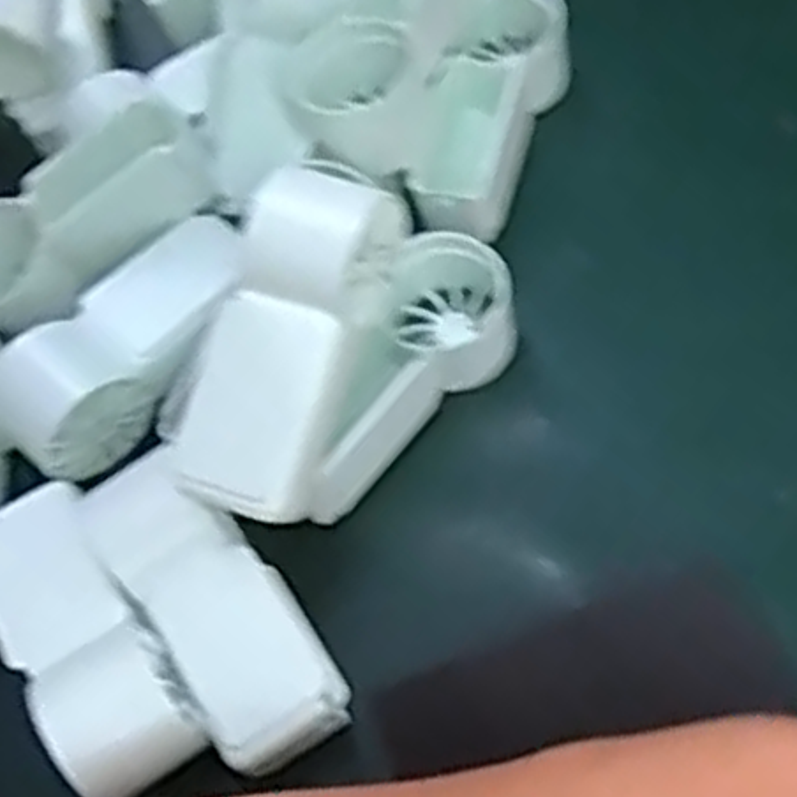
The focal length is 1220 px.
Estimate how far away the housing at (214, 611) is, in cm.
33.5
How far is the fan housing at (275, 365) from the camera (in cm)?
32.6
